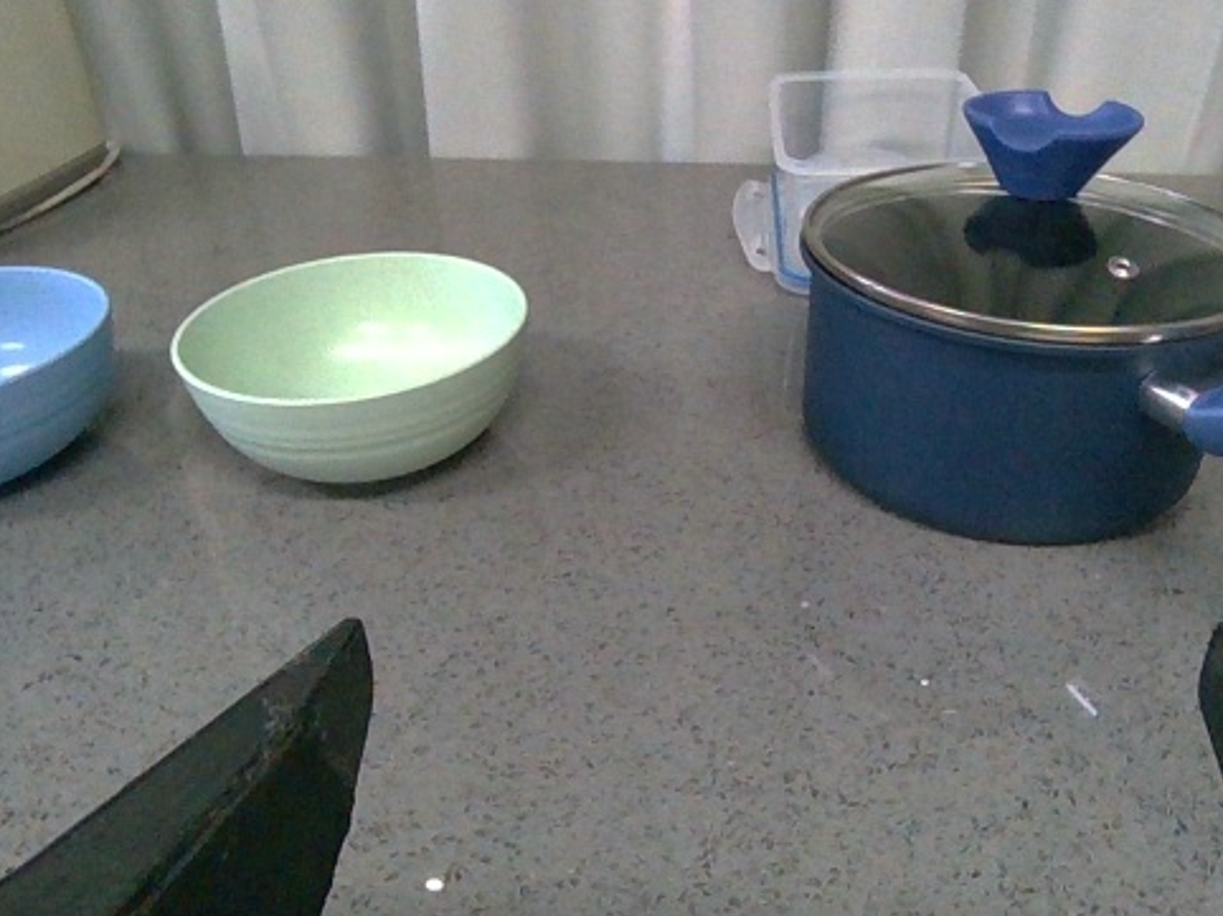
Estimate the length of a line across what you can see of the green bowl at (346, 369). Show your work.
True size ~ 12.5 cm
Edges: (176, 366), (516, 366)
Apparent size = 516 - 176 = 340 px
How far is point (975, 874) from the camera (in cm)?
25.1
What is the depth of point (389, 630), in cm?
32.8
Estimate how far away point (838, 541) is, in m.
0.37
